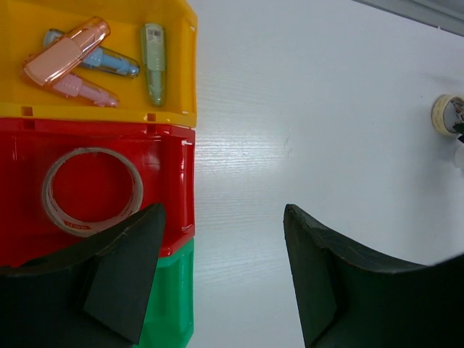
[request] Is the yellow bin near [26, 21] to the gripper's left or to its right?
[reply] left
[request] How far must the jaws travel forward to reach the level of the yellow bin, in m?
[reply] 0.189
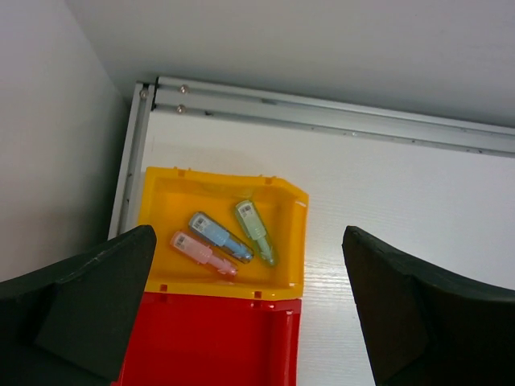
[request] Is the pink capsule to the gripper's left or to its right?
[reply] left
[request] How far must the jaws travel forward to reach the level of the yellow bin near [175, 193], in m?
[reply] 0.163
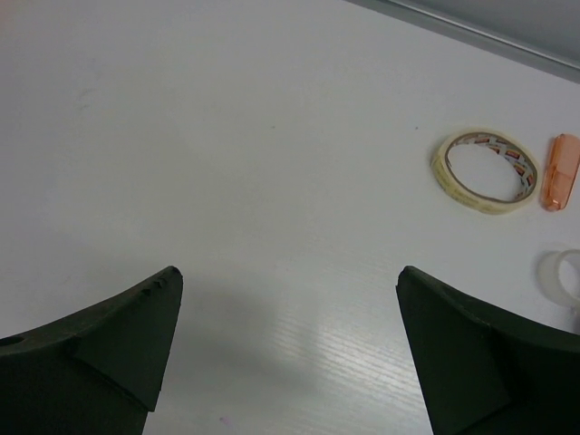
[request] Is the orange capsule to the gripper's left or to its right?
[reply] right
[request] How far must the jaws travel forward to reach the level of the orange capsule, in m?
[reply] 0.200
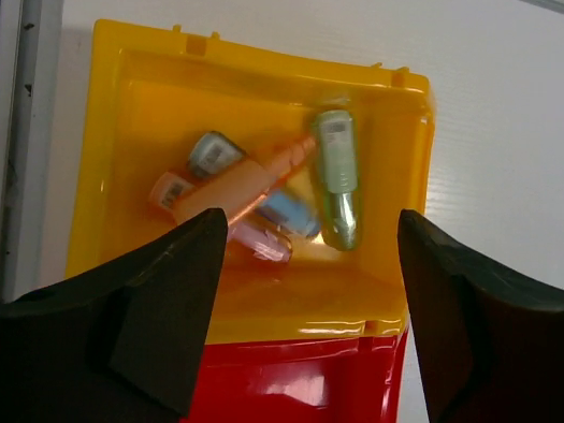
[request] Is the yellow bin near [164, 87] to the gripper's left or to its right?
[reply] left
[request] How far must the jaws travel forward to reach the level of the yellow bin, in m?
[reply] 0.094
